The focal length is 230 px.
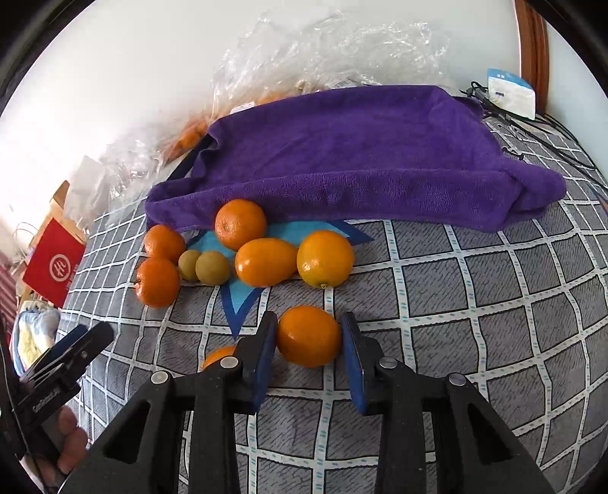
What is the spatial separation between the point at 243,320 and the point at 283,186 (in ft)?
0.308

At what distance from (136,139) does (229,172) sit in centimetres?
29.3

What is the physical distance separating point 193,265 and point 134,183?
29.9 cm

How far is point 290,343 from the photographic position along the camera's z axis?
0.333 ft

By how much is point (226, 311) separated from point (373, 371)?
0.110 m

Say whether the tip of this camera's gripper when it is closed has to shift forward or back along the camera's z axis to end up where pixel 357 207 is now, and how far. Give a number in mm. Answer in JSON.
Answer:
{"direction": "forward", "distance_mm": 27}

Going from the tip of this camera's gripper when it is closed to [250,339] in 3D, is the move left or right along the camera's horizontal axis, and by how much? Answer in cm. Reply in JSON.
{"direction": "left", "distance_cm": 2.6}

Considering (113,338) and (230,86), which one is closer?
(113,338)

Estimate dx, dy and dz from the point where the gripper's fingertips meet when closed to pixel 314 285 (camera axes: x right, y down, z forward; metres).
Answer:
(0.003, -0.021, 0.005)

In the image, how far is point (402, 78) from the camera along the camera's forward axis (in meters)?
0.280

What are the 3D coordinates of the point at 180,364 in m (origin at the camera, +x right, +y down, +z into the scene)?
(-0.088, 0.073, 0.133)

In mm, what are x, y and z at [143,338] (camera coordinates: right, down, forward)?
(-141, 68, 155)

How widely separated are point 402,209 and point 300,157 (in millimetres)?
128

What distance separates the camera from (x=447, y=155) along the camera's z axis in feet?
0.573

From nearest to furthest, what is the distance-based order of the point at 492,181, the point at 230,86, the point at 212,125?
the point at 492,181, the point at 212,125, the point at 230,86

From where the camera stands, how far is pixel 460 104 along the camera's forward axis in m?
0.168

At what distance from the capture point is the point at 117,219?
292 millimetres

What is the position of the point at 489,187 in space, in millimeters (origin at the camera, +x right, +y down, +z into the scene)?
(115, -46, 110)

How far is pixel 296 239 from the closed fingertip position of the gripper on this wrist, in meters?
0.066

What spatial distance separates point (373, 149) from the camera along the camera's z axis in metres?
0.203

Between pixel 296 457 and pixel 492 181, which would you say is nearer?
pixel 296 457

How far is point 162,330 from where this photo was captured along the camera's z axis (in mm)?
149

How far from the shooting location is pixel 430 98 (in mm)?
215

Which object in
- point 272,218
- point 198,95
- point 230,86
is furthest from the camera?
point 198,95

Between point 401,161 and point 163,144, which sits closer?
point 401,161

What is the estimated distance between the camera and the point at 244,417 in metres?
0.106

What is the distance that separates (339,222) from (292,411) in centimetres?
12.9
